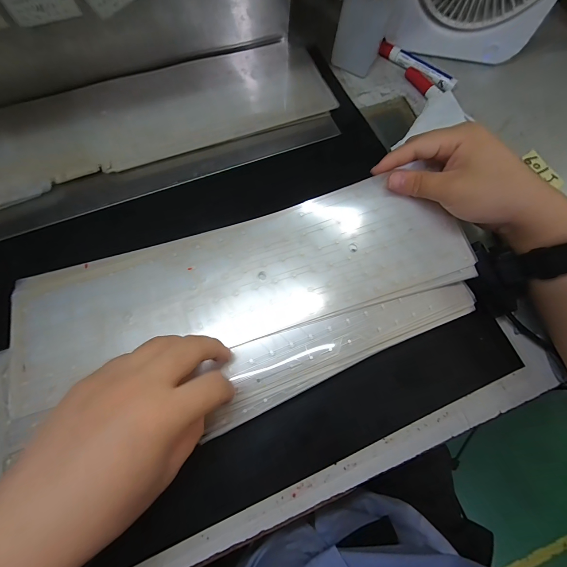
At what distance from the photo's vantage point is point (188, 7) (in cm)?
33.7

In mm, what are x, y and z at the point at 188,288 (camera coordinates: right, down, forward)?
(-88, 4, 269)

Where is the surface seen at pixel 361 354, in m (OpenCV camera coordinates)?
(0.069, 0.062, 0.257)

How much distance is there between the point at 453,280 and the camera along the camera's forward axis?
0.28 metres

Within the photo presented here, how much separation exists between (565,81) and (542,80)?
0.093 ft

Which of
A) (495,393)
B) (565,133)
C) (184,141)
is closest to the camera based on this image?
(495,393)

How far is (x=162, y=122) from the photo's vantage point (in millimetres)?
349

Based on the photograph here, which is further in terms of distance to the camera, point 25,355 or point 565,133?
point 565,133

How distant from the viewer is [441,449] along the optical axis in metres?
0.49

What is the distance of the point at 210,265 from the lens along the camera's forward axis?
27.5cm

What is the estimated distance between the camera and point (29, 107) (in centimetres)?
35.1

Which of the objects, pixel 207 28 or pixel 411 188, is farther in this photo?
pixel 207 28

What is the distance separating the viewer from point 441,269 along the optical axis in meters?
0.28

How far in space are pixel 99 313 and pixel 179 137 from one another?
221mm

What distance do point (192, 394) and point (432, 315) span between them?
0.22 metres

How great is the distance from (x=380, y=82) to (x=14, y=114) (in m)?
0.47

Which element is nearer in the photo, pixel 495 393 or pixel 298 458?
pixel 298 458

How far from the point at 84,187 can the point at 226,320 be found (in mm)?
231

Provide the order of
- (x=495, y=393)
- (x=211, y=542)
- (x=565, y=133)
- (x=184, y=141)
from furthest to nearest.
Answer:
1. (x=565, y=133)
2. (x=184, y=141)
3. (x=495, y=393)
4. (x=211, y=542)

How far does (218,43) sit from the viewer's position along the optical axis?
37.8cm

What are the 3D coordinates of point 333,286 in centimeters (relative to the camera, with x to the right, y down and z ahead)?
(4.7, 0.3, 27.3)

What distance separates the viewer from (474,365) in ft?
0.94

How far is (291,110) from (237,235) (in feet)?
0.64
